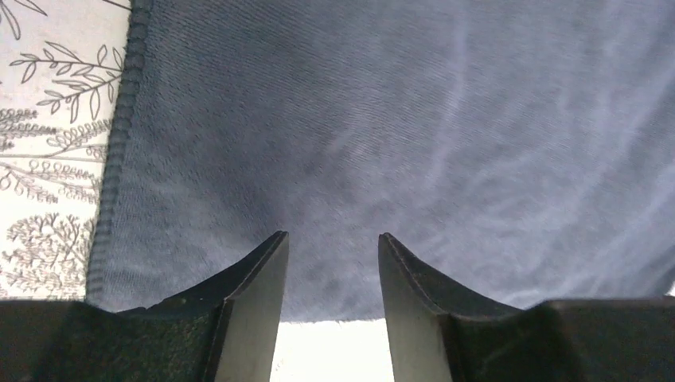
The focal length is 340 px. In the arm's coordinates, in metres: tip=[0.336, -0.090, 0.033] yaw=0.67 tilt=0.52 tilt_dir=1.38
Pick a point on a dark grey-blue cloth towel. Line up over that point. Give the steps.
Dark grey-blue cloth towel: pixel (455, 123)
Spot straight below the gripper: (312, 207)
Offset right in the picture ≈ 0.080 m
Offset up in the picture ≈ 0.032 m
Picture right, in the arm's axes = (cos(yaw), sin(yaw)) = (cos(0.67), sin(0.67)) = (0.784, 0.621)
Picture up, in the arm's axes = (-sin(yaw), cos(yaw)) = (-0.621, 0.784)
Move = offset right × picture right + offset up × picture up = 0.080 × (0.784, 0.621) + 0.032 × (-0.621, 0.784) = (0.043, 0.075) m
Goal = tip + move = (0.336, -0.090) + (0.043, 0.075) = (0.379, -0.015) m
Length of the move = √(0.043² + 0.075²) = 0.086 m
Lined up before moving (within 0.02 m)? 0.086 ≥ 0.02, so no
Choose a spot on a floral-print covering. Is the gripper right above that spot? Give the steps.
Floral-print covering: pixel (62, 36)
Spot straight below the gripper: (312, 207)
Offset right in the picture ≈ -0.077 m
Offset up in the picture ≈ 0.081 m
Picture right, in the arm's axes = (cos(yaw), sin(yaw)) = (cos(0.67), sin(0.67)) = (0.784, 0.621)
Picture up, in the arm's axes = (-sin(yaw), cos(yaw)) = (-0.621, 0.784)
Move = offset right × picture right + offset up × picture up = -0.077 × (0.784, 0.621) + 0.081 × (-0.621, 0.784) = (-0.111, 0.016) m
Goal = tip + move = (0.336, -0.090) + (-0.111, 0.016) = (0.225, -0.074) m
Length of the move = √((-0.111)² + 0.016²) = 0.112 m
Lined up (within 0.02 m)? 0.112 ≥ 0.02, so no
